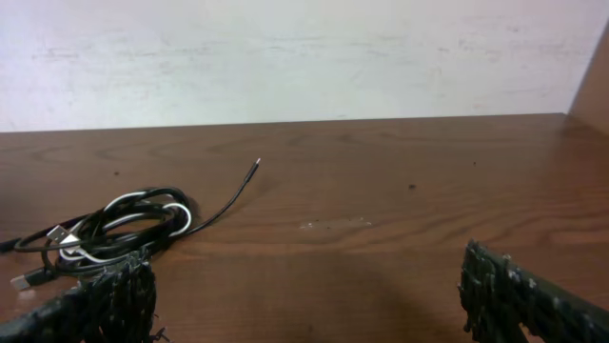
how far away is pixel (x=355, y=157) from pixel (x=36, y=113)
a) 60.2 cm
b) 42.8 cm

a

Please report how much more distance separates the camera from pixel (x=36, y=113) than from pixel (x=236, y=302).
a) 65.3 cm
b) 31.1 cm

b

Need depth of pixel (x=544, y=245) from the camera.
a) 21.6 cm
b) 30.6 cm

b

Roughly how far is pixel (x=544, y=245) from pixel (x=240, y=63) in the actual scene?
a) 102.8 cm
b) 11.6 cm
c) 49.6 cm
d) 24.0 cm

c

